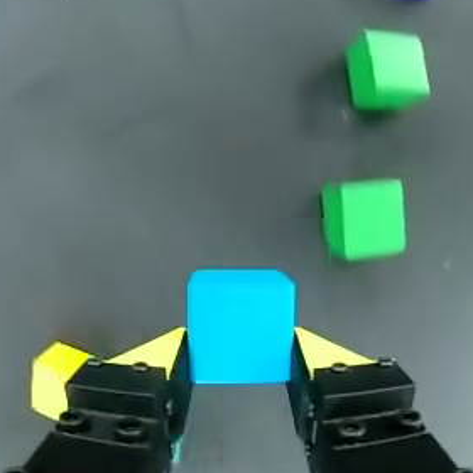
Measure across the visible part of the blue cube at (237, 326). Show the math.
Actual size ≈ 3.1 cm
Edge pixels: (186, 326), (294, 326)
Size in pixels = 294 - 186 = 108 px
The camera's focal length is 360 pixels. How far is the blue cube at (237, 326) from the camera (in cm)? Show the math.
Distance from the camera = focal length * actual size / size in pixels = 360 * 3.1 / 108 = 10.3 cm
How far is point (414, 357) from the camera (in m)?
0.176
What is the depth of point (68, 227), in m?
0.168
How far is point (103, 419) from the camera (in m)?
0.064
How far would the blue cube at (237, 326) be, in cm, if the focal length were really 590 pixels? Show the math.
Distance from the camera = focal length * actual size / size in pixels = 590 * 3.1 / 108 = 16.9 cm
